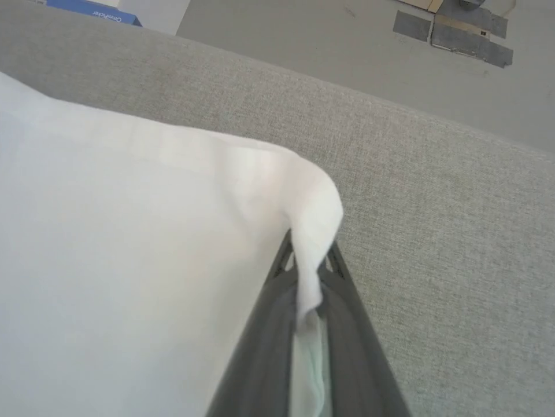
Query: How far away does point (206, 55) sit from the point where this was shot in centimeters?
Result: 17.6 centimetres
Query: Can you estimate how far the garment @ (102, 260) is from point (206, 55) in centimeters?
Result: 12.9 centimetres
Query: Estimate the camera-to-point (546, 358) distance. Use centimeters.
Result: 12.8 centimetres
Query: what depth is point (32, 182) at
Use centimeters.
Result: 15.1 centimetres
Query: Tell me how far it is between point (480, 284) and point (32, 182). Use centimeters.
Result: 23.5 centimetres
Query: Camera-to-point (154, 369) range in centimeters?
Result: 12.7 centimetres
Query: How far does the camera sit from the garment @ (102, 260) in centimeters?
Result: 14.0 centimetres
